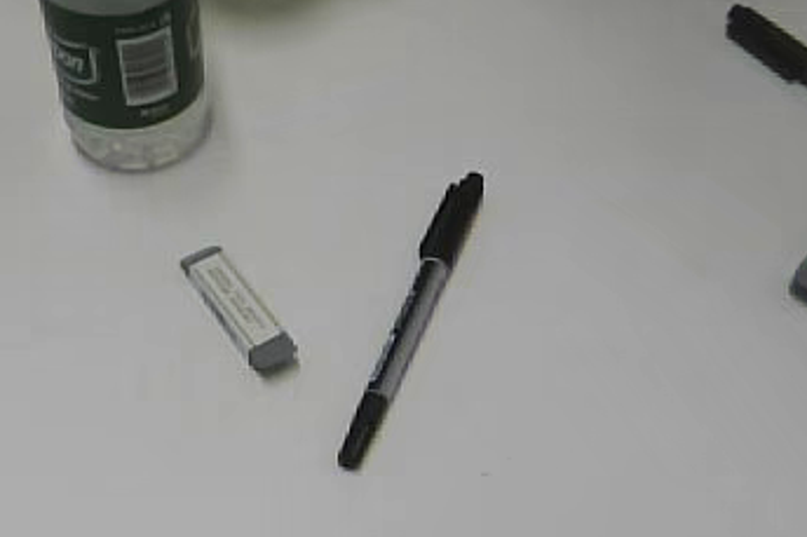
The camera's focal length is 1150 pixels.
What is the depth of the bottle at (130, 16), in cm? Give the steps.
True span ≈ 5.3 cm
Endpoints: (48, 26), (195, 10)
Span in pixels = √((195 - 48)² + (26 - 10)²) = 148 px
Distance from the camera = focal length × true span / span in pixels = 1150 × 5.3 / 148 = 41.2 cm
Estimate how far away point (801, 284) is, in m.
0.42
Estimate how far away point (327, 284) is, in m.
0.43
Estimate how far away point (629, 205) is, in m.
0.45
